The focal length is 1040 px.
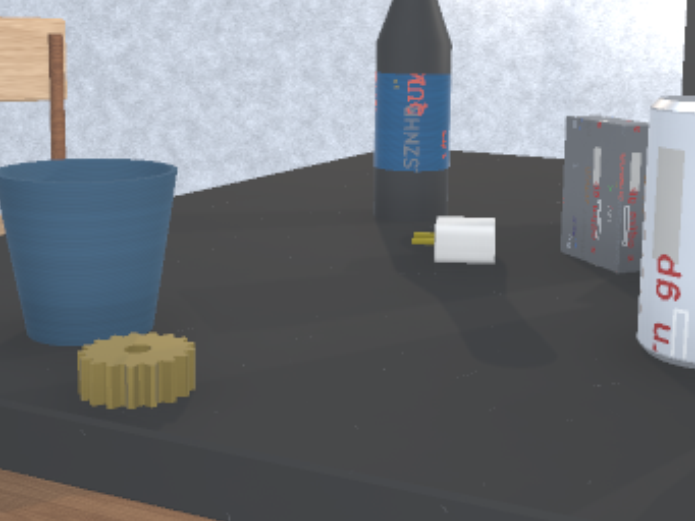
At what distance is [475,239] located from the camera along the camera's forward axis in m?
0.67

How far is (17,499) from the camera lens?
77.55 inches

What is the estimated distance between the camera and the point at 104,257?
0.49 meters

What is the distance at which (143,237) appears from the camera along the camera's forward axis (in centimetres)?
50.3

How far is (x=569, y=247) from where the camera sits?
699 millimetres

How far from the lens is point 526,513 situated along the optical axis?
0.34m

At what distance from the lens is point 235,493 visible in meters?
0.39

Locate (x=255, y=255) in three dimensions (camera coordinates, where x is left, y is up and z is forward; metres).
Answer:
(0.060, 0.004, 0.697)

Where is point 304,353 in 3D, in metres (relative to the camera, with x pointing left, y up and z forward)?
(0.019, -0.043, 0.496)

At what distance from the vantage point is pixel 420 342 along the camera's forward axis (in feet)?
1.68

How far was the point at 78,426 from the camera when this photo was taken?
421mm

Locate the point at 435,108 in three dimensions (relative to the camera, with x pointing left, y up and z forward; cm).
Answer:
(-6.7, 11.7, 79.8)
